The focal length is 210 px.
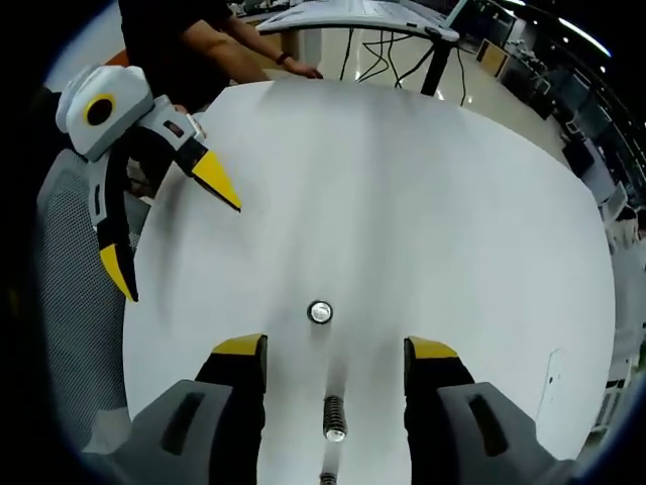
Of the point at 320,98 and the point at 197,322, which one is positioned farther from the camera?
the point at 320,98

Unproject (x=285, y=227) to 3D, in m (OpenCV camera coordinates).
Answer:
(-0.043, -0.019, 0.200)

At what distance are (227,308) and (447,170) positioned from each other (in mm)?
294

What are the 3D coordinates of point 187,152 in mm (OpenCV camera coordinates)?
(-104, -69, 118)

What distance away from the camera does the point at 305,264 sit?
189mm

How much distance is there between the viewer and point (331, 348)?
0.541ft

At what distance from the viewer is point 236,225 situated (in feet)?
0.656

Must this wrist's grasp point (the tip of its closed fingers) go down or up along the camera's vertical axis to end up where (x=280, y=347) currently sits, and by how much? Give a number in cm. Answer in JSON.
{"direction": "down", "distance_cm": 2.2}

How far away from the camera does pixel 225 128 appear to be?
0.830 ft

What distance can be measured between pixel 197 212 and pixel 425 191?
0.846ft

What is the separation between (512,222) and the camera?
0.698 feet

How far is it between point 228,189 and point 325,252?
0.327ft

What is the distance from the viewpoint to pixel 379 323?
17.2 cm

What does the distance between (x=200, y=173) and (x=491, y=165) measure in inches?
14.50

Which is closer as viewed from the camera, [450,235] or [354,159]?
[450,235]

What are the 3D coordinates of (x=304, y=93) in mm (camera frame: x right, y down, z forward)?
(-43, -250, 281)

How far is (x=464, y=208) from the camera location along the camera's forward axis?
0.704 feet

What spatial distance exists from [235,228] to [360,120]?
0.706 ft

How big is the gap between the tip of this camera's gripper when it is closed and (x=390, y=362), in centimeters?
7.0

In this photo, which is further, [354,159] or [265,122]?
[265,122]

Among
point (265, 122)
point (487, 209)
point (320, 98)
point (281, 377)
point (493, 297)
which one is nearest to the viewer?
point (281, 377)

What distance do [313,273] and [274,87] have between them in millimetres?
334

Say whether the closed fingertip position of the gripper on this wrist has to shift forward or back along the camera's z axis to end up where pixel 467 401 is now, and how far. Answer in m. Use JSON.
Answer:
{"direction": "back", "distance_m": 0.080}

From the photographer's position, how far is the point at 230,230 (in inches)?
7.79

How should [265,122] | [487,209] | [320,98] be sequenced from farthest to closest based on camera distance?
[320,98]
[265,122]
[487,209]

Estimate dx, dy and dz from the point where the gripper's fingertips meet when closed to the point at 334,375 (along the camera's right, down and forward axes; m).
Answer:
(-0.001, 0.045, 0.031)

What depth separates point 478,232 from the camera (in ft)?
0.673
